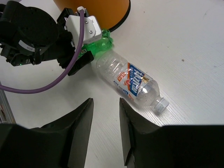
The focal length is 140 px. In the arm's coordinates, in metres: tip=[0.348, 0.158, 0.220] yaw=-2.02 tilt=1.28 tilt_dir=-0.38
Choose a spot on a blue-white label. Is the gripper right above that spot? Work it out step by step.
Blue-white label: at (131, 84)
Spot straight below the gripper: (128, 124)
Gap right in the picture ~ 0.018 m
Gap up in the picture ~ 0.076 m
Picture right, in the arm's axes = (cos(yaw), sin(yaw)) = (cos(-2.02), sin(-2.02)) = (-0.434, -0.901)
Picture up, in the arm's axes = (-sin(yaw), cos(yaw)) = (0.901, -0.434)
Move = gap right * picture right + gap up * picture up = 0.018 * (-0.434, -0.901) + 0.076 * (0.901, -0.434) = (0.061, -0.049) m
Target = tip + move = (0.348, 0.158) + (0.061, -0.049) = (0.409, 0.109) m
Length of the move = sqrt(0.061**2 + (-0.049)**2) = 0.078 m
Lined up (within 0.02 m)? 0.078 >= 0.02, so no
